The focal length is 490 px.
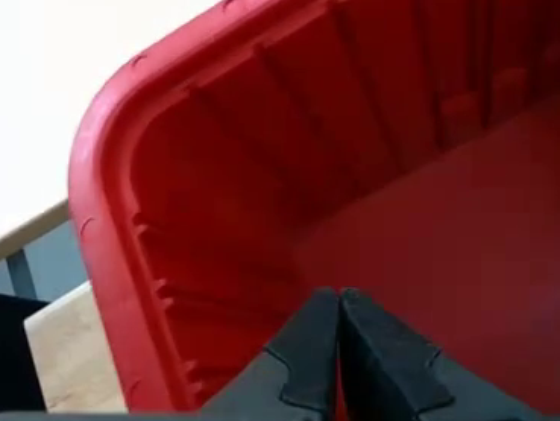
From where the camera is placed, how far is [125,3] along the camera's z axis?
1.469 feet

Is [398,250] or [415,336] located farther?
[398,250]

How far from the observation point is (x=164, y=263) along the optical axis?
19.3cm

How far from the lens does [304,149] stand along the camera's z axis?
26.5cm

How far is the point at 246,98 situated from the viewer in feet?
0.701

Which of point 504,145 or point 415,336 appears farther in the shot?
point 504,145

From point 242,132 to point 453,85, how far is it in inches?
4.77

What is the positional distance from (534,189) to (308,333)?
277mm

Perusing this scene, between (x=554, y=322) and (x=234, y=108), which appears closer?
(x=234, y=108)

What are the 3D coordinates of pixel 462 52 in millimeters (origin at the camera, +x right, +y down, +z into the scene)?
(91, -79, 245)

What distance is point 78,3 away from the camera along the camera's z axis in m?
0.467

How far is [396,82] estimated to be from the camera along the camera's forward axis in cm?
24.5

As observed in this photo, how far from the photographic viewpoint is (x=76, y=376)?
0.398 metres

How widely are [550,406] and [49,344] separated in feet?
1.240

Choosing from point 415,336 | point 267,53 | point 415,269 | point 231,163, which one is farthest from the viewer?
point 415,269

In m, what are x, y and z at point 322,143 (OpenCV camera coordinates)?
(0.023, -0.036, 0.267)

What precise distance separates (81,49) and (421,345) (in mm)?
455

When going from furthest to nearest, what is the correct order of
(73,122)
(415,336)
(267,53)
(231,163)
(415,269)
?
(73,122), (415,269), (231,163), (267,53), (415,336)

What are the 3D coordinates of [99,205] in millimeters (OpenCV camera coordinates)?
(-67, -2, 183)

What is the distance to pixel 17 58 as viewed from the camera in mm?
472

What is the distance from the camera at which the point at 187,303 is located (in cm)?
19.3

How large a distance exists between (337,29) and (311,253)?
17.3cm

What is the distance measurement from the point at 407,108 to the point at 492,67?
5.1 cm
